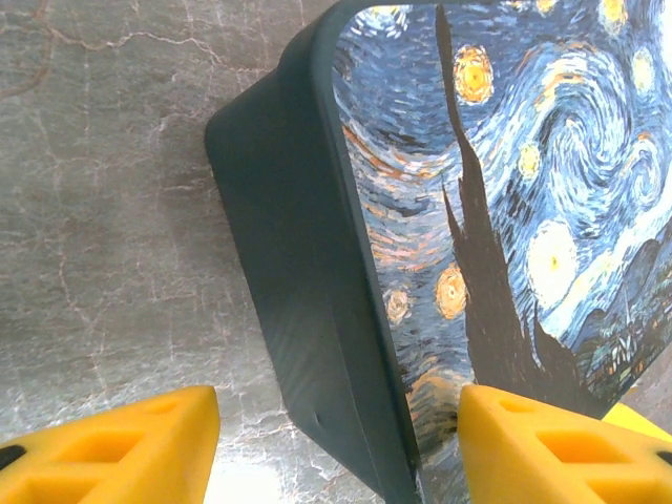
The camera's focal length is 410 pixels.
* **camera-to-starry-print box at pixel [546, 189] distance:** 10.5 cm.
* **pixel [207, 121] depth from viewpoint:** 13.3 cm.
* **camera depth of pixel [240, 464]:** 14.5 cm.
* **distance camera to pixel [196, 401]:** 8.2 cm.
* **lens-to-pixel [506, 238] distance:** 9.8 cm.
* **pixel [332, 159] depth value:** 7.2 cm.
